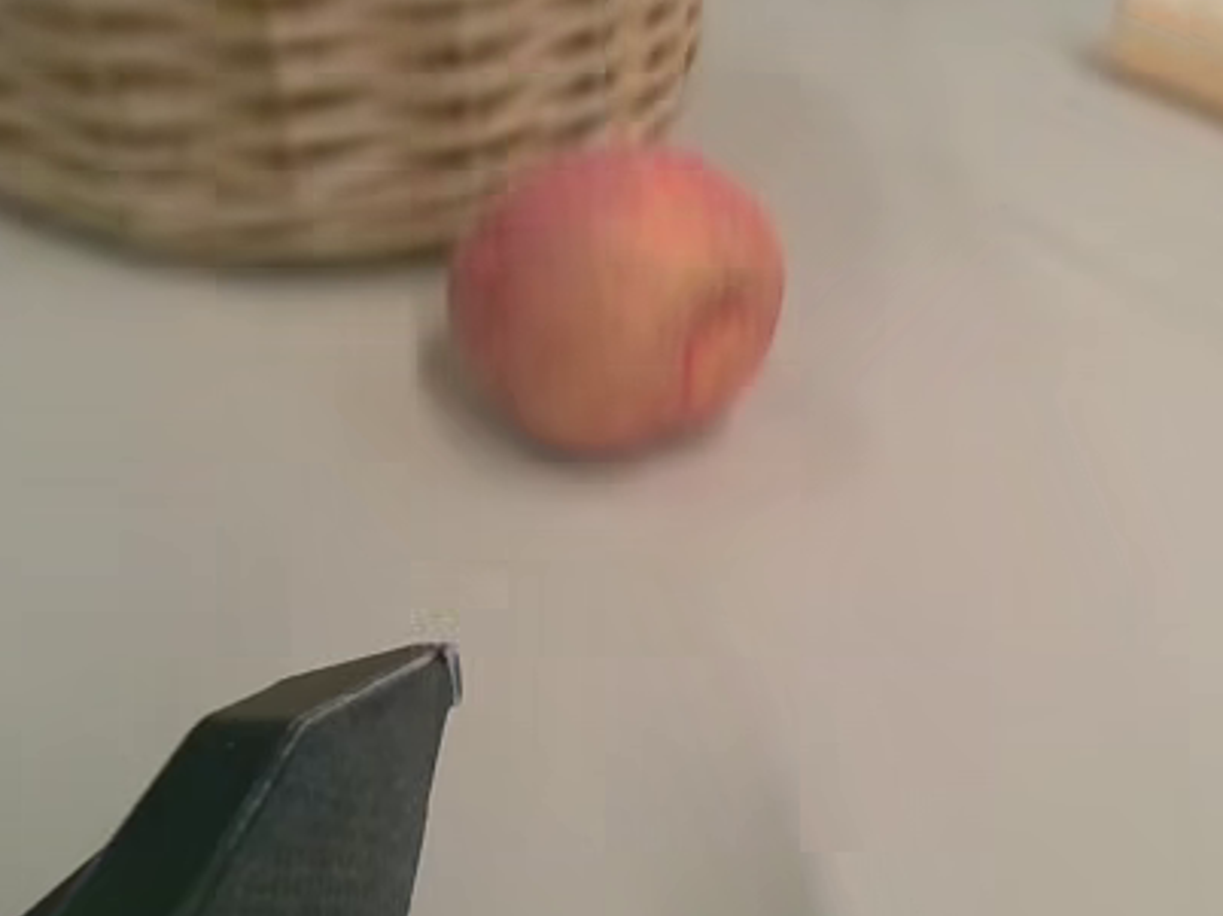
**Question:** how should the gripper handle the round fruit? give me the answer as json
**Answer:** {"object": "round reddish fruit", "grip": "close the fingers on opposite sides around its middle", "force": "gentle, to avoid bruising", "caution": "it can roll and it's right by the basket, so approach slowly"}

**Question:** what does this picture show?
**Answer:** it's a blurry close-up of a red and orange fruit beside a wicker basket on a pale surface, with a dark gripper finger in view.

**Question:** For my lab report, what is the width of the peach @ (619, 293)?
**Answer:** 5.6 cm

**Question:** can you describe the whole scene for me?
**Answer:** a reddish-orange round fruit, probably an apple, sits on a plain light grey surface in front of a woven wicker basket. a dark gripper finger pokes in from the bottom left, and a bit of a pale, tan-edged object shows in the top right corner. the picture is a little blurry.

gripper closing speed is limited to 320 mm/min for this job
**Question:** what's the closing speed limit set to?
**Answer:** it's set to 320 mm/min.

